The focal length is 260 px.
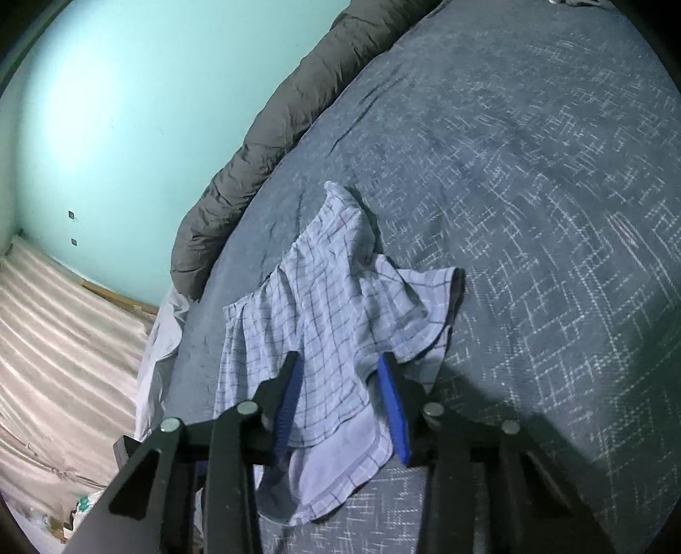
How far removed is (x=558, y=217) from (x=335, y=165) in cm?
33.6

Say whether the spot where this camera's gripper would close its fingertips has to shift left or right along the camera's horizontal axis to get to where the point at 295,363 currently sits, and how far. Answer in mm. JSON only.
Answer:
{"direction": "left", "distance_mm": 20}

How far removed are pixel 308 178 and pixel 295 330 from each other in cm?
31.9

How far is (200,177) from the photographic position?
1.08m

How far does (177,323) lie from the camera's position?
46.61 inches

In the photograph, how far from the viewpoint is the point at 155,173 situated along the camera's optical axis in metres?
1.01

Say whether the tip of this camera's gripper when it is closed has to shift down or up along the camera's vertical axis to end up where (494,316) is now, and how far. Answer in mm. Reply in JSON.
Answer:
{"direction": "up", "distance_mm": 25}

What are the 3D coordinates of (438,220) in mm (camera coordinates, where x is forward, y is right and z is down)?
(167, 67, -50)

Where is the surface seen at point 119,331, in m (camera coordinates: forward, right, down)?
(1.422, -1.649, 0.292)

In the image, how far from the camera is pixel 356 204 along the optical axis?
0.24m

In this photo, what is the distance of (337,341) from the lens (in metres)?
0.19

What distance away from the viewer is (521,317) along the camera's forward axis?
9.8cm

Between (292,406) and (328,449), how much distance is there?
87mm

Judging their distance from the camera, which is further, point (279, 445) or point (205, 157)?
point (205, 157)

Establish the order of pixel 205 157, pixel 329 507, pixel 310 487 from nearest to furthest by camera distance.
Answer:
pixel 329 507 < pixel 310 487 < pixel 205 157

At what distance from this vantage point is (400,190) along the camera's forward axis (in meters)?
0.21

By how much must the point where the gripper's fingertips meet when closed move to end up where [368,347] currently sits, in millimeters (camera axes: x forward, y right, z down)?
(30, 16, -2)

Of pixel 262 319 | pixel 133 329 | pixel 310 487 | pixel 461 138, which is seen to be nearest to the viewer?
pixel 310 487

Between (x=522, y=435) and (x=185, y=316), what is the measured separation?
148.3 centimetres

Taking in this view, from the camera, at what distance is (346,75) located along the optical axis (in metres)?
0.55

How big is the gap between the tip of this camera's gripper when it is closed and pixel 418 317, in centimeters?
5.5

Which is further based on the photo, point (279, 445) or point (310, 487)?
point (310, 487)

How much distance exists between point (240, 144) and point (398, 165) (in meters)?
1.07

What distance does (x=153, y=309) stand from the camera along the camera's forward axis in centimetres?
171.4

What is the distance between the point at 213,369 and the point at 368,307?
425 mm

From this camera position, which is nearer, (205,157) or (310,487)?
(310,487)

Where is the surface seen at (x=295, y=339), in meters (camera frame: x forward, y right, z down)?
(0.246, -0.043, 0.045)
